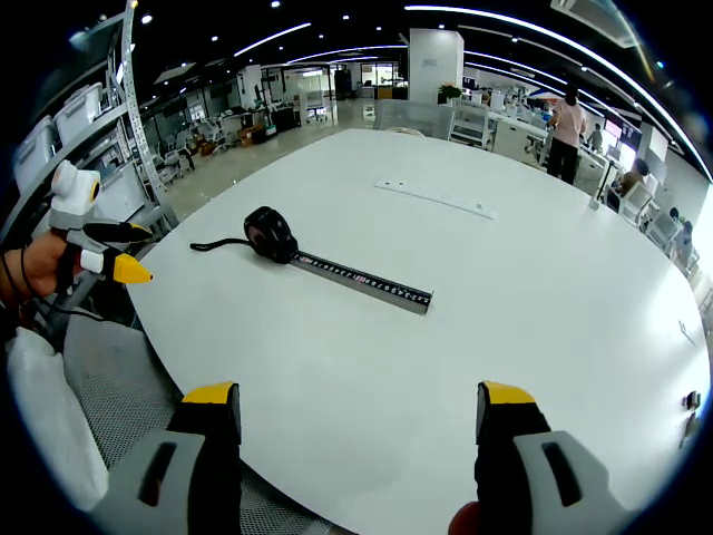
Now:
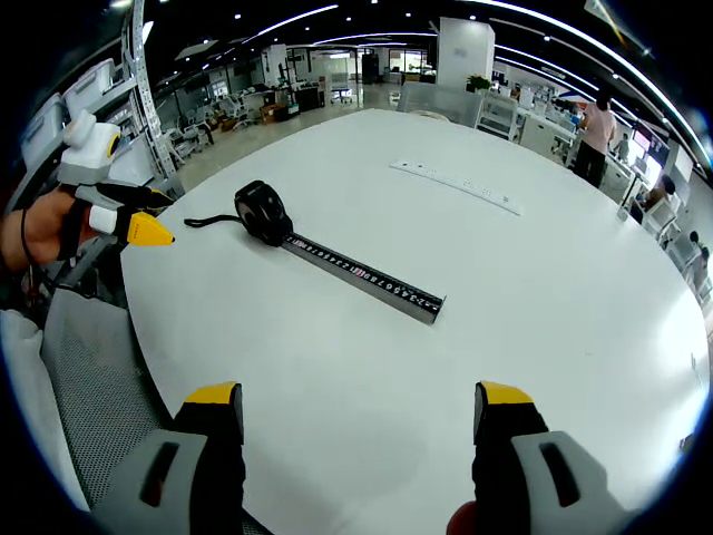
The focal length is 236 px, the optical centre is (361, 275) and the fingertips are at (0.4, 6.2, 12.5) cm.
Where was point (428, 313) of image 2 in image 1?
[421, 306]
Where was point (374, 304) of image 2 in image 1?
[373, 304]
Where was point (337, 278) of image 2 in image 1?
[340, 285]
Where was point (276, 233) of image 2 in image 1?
[284, 252]
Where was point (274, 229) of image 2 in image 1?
[283, 248]
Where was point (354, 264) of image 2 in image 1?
[356, 273]
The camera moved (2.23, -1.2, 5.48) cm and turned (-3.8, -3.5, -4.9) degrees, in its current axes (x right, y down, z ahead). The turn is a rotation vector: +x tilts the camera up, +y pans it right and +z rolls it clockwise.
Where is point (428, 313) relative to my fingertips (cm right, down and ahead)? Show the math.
In image 1: (421, 306)
Lens distortion: small
Without the rotation = (421, 306) rotated by (3.8, 3.5, 4.9) degrees = (434, 296)
Disparity in y = 296 - 313 = -17 px
Pixels from centre = 296 - 275 = 21 px
Depth = (focal length × move down - pixels from centre × move ahead) / disparity = (236 × (-1.2) - 21 × 5.48) / (-17) = (-283.2 - 115.08) / (-17) = -398.28 / (-17) = 23.4 cm
Right of the camera ≈ 7.0 cm
Down from the camera ≈ 4.0 cm
Offset = (right, down, depth) - fingertips = (7.0, 4.0, 23.4) - (0.4, 6.2, 12.5) = (6.6, -2.2, 10.9) cm
Would closing now pinch that exact spot? no
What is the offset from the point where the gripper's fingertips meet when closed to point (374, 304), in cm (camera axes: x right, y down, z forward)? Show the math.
In image 1: (373, 304)
Lens distortion: small
Without the rotation = (373, 304) rotated by (3.8, 3.5, 4.9) degrees = (386, 290)
Disparity in y = 290 - 304 = -14 px
Pixels from centre = 290 - 275 = 15 px
Depth = (focal length × move down - pixels from centre × move ahead) / disparity = (236 × (-1.2) - 15 × 5.48) / (-14) = (-283.2 - 82.2) / (-14) = -365.4 / (-14) = 26.1 cm
Right of the camera = (x - centre x) × depth / focal length = (374 - 361) × 26.1 / 236 = 1.4 cm
Down from the camera = (y - centre y) × depth / focal length = (304 - 275) × 26.1 / 236 = 3.2 cm
Offset = (right, down, depth) - fingertips = (1.4, 3.2, 26.1) - (0.4, 6.2, 12.5) = (1.0, -3.0, 13.6) cm
Would closing now pinch that exact spot? no
